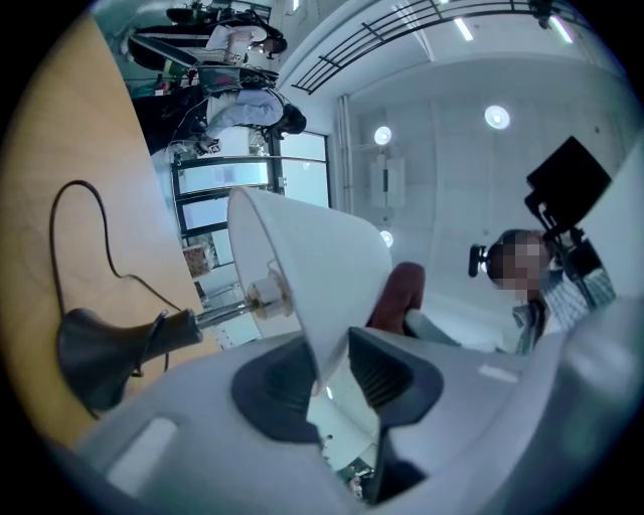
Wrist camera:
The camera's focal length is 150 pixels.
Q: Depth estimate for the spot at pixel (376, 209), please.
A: 4.57 metres
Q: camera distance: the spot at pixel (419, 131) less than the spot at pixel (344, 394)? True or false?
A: true
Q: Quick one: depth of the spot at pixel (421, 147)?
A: 3.12 metres
